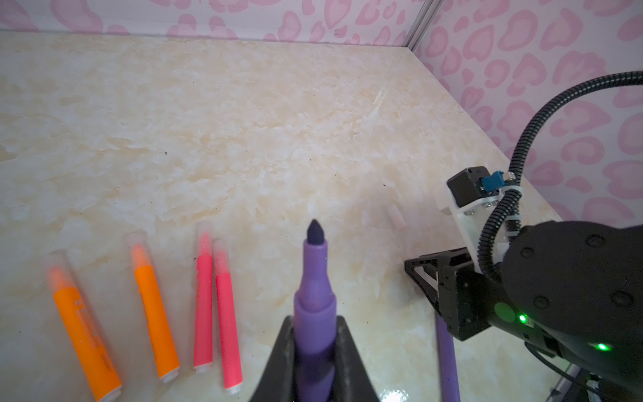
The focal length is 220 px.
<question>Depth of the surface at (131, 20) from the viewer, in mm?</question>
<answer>402 mm.</answer>
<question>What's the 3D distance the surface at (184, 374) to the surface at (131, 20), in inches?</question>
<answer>20.9 in.</answer>
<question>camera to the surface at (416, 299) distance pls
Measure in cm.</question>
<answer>29.5 cm.</answer>
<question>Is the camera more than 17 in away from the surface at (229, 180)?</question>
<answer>No.</answer>
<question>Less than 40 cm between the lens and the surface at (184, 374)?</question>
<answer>Yes.</answer>
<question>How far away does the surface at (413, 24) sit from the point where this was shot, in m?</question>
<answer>0.673 m.</answer>
